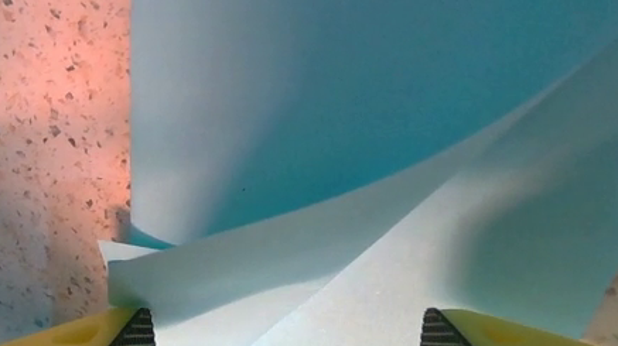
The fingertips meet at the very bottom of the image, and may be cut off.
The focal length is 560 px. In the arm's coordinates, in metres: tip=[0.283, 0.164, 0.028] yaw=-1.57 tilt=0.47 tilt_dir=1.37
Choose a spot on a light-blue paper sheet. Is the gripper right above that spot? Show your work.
Light-blue paper sheet: at (430, 26)
Where the gripper would land: (333, 270)
Gap right in the image ≈ 0.015 m
Gap up in the image ≈ 0.050 m
Image right, in the arm's axes = (cos(yaw), sin(yaw)) = (cos(-1.57), sin(-1.57)) = (0.001, -1.000)
Image up, in the arm's axes = (-sin(yaw), cos(yaw)) = (1.000, 0.001)
Move = gap right · image right + gap up · image up = 0.015 · (0.001, -1.000) + 0.050 · (1.000, 0.001) = (0.050, -0.015) m
Goal = tip + move = (0.283, 0.164) + (0.050, -0.015) = (0.333, 0.149) m
Distance to move = √(0.050² + (-0.015)²) = 0.052 m
Lined up (within 0.02 m)? 0.052 ≥ 0.02, so no
